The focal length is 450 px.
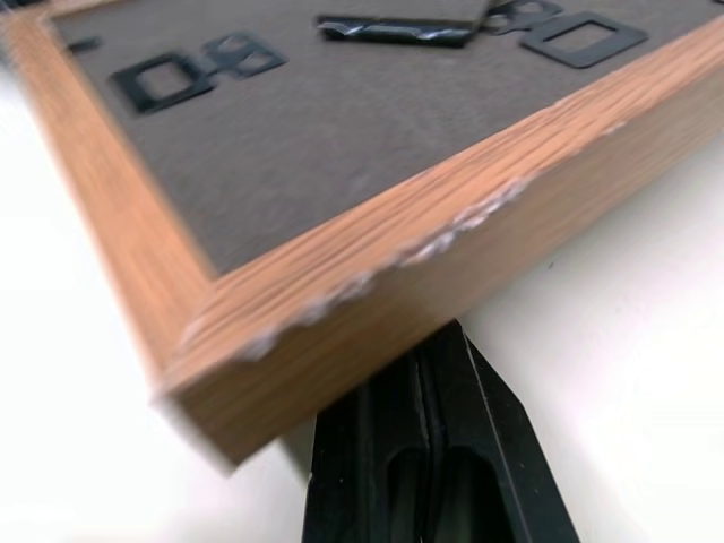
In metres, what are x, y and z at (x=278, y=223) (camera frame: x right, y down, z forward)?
(-0.013, -0.008, 0.074)

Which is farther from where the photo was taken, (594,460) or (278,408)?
(594,460)

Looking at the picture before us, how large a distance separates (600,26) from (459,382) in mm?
103

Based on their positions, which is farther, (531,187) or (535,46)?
(535,46)

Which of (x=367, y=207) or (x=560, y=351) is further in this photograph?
(x=560, y=351)

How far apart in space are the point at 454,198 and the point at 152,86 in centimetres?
9.3

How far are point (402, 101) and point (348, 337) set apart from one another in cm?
6.2

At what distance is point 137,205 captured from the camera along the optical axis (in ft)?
0.247

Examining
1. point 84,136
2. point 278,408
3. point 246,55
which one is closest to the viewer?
point 278,408

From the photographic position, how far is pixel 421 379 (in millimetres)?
68

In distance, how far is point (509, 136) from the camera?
74 millimetres

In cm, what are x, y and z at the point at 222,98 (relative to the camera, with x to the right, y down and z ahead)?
(-3.3, -4.2, 10.9)

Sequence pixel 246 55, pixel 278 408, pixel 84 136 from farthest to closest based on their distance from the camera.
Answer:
pixel 246 55, pixel 84 136, pixel 278 408

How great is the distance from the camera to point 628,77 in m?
0.081

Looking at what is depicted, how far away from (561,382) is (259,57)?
11.5 cm

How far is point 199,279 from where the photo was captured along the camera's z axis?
6.2 cm

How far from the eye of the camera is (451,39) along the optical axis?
112 millimetres

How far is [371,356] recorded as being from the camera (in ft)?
0.213

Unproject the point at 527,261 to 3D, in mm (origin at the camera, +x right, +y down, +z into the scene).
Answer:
(29, -2, 76)

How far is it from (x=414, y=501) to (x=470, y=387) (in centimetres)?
1.8

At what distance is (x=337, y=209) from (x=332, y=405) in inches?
1.23

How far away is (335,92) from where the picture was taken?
0.348 feet

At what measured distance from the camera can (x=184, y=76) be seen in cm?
11.8
